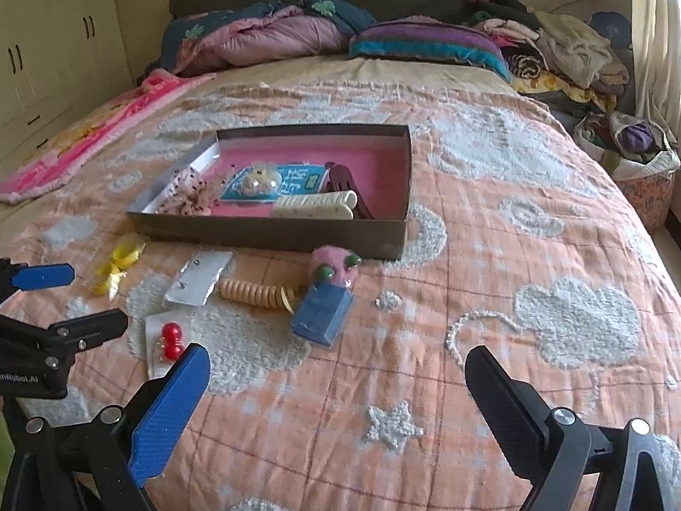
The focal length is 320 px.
greater camera distance (the bedspread located at <353, 463>, the shallow box located at <375, 153>)	shallow box
object width the small blue box located at <318, 321> (cm)	3
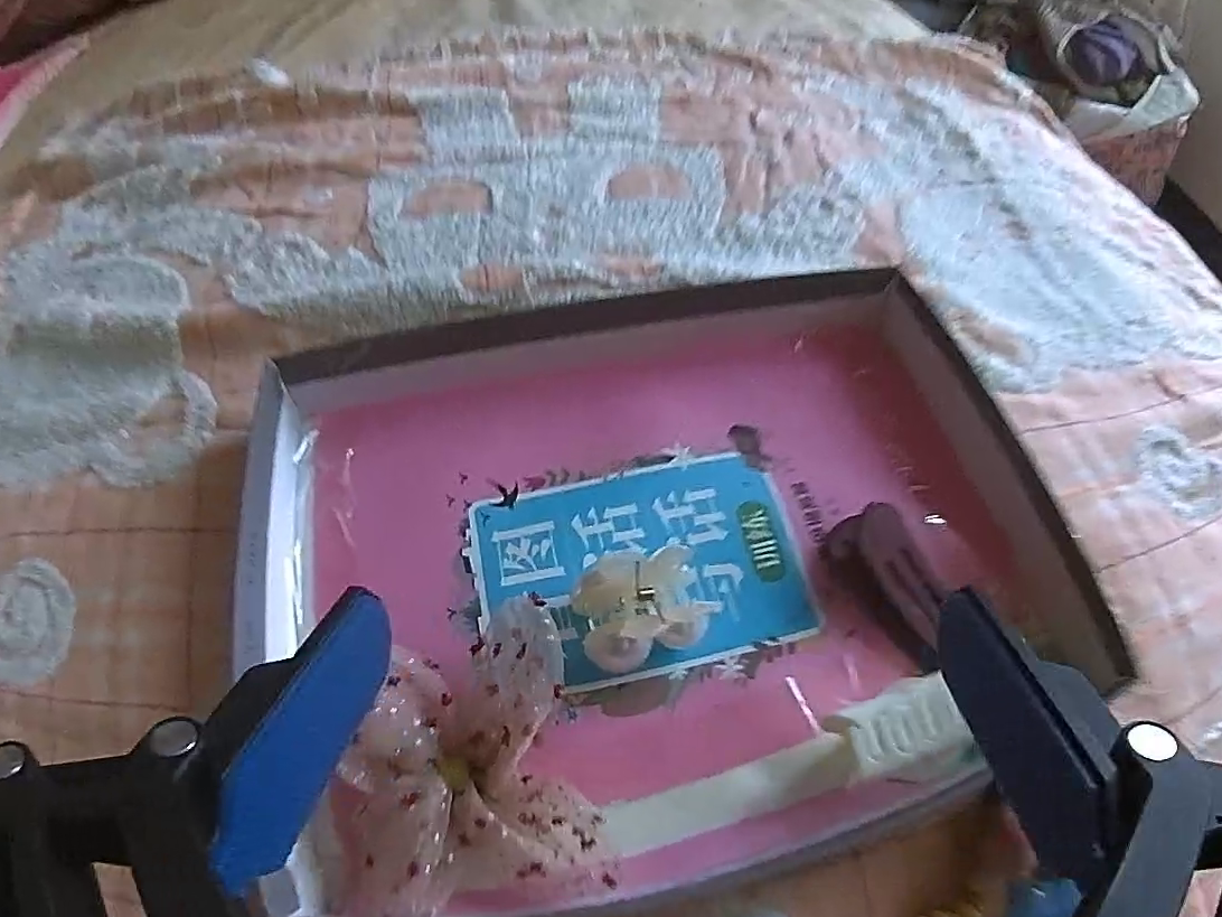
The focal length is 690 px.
greater camera distance (the shallow pink-lined tray located at <837, 380>, the small blue card located at <538, 542>)	shallow pink-lined tray
